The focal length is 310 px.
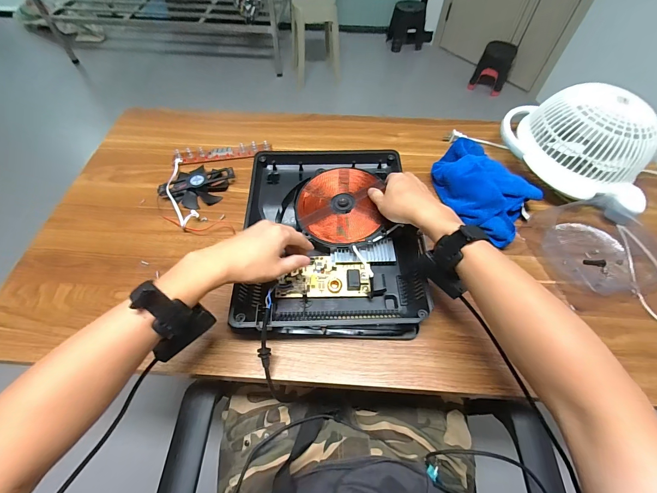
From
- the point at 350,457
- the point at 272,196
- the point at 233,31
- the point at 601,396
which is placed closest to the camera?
the point at 601,396

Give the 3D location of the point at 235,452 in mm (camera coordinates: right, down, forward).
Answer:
(-161, 355, 537)

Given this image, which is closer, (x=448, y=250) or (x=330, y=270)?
(x=448, y=250)

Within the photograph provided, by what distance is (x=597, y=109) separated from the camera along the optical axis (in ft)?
1.762

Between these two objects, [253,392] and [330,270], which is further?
[253,392]

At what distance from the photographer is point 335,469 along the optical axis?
1.517 feet

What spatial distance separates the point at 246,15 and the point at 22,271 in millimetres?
2243

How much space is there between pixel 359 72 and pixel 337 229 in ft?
7.846

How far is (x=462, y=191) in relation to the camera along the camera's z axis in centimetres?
55.0

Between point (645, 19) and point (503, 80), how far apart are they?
1.021 meters

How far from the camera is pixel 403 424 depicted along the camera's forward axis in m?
0.536

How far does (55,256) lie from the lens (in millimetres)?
524

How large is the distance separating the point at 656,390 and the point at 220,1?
2738 millimetres

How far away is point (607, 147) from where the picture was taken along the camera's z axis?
535mm

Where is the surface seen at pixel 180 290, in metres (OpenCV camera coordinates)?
(-0.151, 0.045, 0.317)

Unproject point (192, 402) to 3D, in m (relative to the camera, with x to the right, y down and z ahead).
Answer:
(-0.213, 0.246, 0.490)

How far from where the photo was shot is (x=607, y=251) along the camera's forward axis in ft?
1.787

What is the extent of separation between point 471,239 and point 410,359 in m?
0.197

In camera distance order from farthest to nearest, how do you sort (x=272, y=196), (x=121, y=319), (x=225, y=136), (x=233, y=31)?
(x=233, y=31), (x=225, y=136), (x=272, y=196), (x=121, y=319)

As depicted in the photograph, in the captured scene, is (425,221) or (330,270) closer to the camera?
(425,221)

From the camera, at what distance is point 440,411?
548mm

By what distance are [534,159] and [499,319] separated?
16.73 inches

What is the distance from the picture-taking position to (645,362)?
0.438 metres
